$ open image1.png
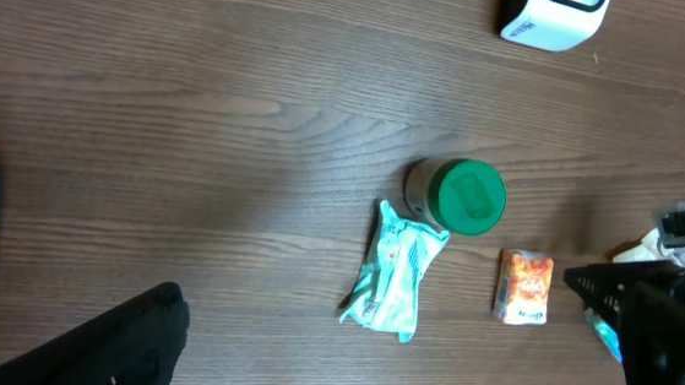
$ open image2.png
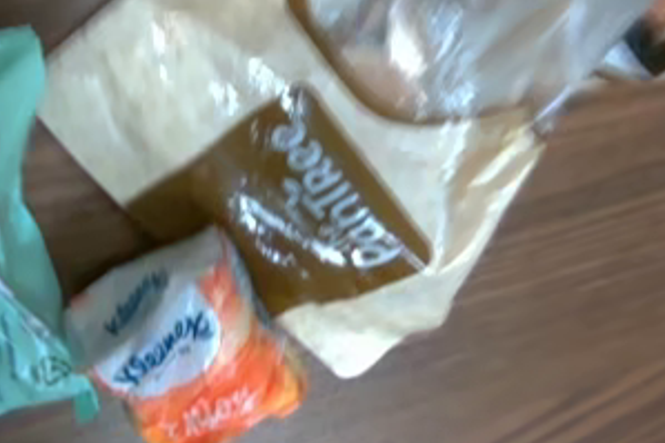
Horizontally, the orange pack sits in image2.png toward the left.
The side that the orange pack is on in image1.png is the right.
